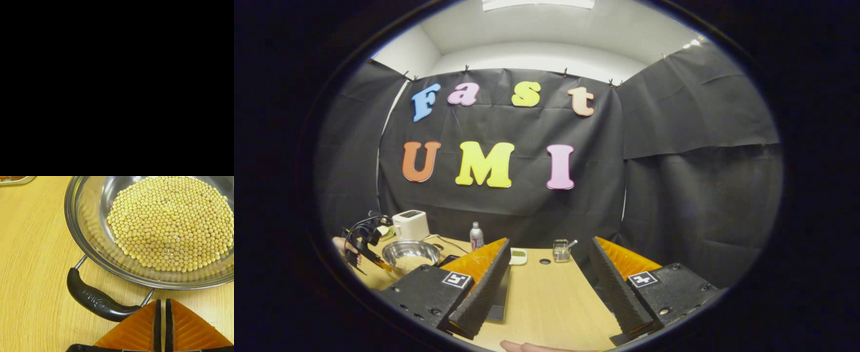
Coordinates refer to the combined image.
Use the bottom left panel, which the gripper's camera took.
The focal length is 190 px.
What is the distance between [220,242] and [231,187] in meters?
0.10

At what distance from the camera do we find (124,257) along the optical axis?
0.681ft

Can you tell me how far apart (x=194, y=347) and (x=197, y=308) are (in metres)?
0.11

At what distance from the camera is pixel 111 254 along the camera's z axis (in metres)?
0.20

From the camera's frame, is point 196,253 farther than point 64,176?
No

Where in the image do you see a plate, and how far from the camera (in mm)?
(26, 179), 317 mm

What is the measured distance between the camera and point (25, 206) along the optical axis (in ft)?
1.00

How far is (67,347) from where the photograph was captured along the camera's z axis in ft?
0.65

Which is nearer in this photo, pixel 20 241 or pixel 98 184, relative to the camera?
pixel 98 184

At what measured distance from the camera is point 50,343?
204mm

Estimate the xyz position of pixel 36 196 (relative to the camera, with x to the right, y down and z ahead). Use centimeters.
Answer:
(-16.4, -13.1, 30.9)

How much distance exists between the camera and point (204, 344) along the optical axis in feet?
0.28

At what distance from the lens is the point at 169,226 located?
211 millimetres

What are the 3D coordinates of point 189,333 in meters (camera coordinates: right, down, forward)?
(0.039, 0.050, 0.099)

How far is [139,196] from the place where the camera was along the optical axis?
236 mm

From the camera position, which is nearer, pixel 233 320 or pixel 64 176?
pixel 233 320

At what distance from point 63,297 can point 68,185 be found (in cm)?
15.3

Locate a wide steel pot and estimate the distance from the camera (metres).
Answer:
(89, 188), 0.216 metres

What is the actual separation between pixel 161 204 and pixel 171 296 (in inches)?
5.25
